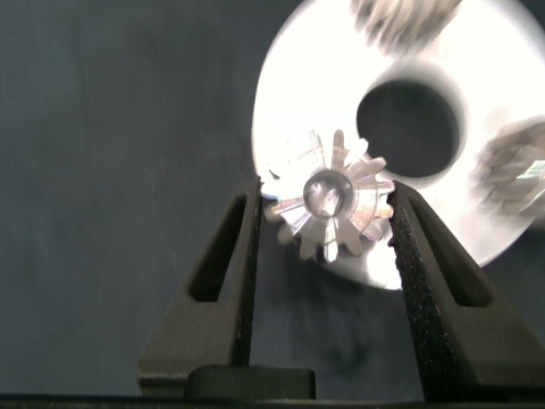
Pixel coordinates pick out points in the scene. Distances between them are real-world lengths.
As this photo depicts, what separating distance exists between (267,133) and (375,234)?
0.072 meters

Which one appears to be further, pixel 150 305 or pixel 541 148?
pixel 150 305

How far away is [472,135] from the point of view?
0.159 meters

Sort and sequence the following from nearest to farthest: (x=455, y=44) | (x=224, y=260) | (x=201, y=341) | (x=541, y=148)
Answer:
(x=201, y=341) → (x=224, y=260) → (x=541, y=148) → (x=455, y=44)

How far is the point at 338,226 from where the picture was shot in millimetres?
111

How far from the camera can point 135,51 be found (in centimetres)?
16.7

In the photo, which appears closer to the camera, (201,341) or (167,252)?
(201,341)

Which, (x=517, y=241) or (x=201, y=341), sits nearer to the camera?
(x=201, y=341)

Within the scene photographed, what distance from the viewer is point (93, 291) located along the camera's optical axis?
168 mm

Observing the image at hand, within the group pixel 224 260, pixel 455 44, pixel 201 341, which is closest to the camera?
pixel 201 341

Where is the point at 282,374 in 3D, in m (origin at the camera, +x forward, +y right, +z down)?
(0.061, 0.002, 0.028)

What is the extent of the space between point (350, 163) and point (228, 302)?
0.189 ft

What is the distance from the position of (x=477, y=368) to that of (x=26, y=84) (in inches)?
7.74

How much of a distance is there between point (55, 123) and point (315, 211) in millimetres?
128

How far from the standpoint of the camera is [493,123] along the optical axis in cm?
15.8

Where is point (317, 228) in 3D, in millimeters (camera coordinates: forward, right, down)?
(112, 14, 7)

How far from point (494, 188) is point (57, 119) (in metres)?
0.192

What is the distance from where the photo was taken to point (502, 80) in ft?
0.518

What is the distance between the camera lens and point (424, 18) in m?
0.133

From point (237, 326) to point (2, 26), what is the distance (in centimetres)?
17.9

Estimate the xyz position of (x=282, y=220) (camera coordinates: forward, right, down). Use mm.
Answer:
(118, 3, 5)

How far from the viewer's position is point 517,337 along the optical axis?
6.8 centimetres

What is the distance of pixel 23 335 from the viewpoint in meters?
0.169
